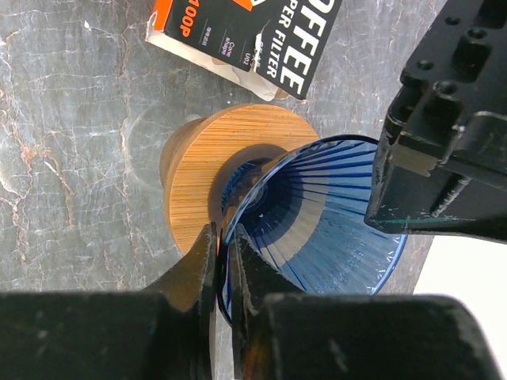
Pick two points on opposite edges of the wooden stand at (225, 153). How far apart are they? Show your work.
Actual size ≈ 8.2 cm
Endpoints: (164, 208), (278, 107)
Size in pixels = √((278 - 164)² + (208 - 107)²) = 152 px
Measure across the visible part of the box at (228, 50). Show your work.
Actual size ≈ 13.0 cm
Endpoints: (166, 50), (322, 50)
Size in pixels = 322 - 166 = 156 px
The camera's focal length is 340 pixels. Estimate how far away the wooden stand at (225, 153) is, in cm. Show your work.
Distance from the camera = focal length · actual size / size in pixels = 340 · 8.2 / 152 = 18.3 cm
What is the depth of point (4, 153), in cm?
25.4
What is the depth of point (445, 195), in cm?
11.5
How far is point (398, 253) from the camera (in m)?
0.16
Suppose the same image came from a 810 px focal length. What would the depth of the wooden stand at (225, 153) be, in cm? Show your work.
Distance from the camera = focal length · actual size / size in pixels = 810 · 8.2 / 152 = 43.7 cm
